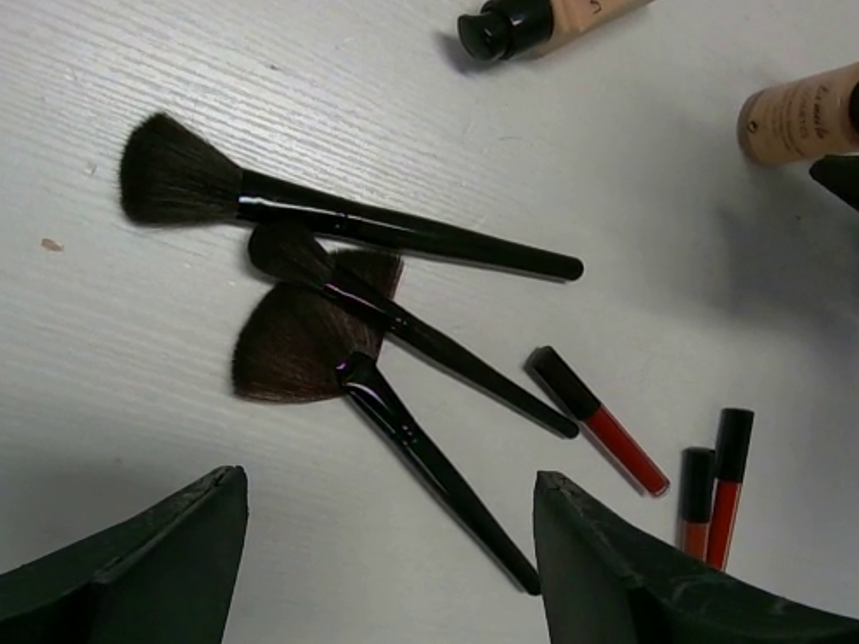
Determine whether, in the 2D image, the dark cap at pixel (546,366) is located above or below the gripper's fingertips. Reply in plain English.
The dark cap at pixel (546,366) appears above the gripper's fingertips in the 2D image.

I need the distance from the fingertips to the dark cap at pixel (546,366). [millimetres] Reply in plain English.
Around 170mm, I'd say.

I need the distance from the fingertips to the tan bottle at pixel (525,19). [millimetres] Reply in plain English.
Around 198mm, I'd say.

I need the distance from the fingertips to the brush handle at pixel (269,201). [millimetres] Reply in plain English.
Around 139mm, I'd say.

